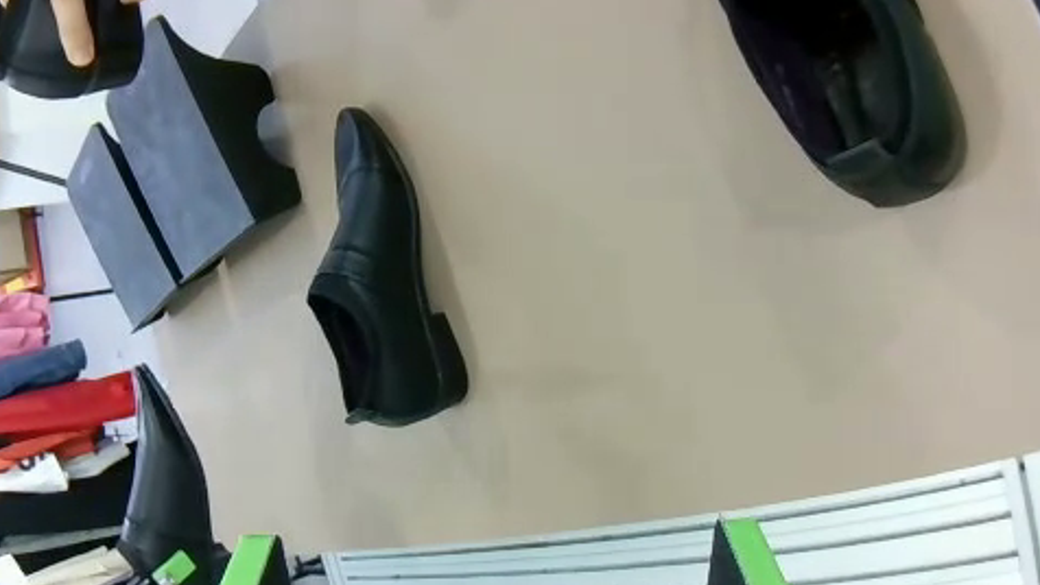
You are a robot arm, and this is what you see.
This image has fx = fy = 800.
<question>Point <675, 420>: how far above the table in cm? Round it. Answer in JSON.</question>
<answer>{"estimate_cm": 0}</answer>
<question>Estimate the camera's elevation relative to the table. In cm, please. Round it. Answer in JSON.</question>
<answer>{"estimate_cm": 41}</answer>
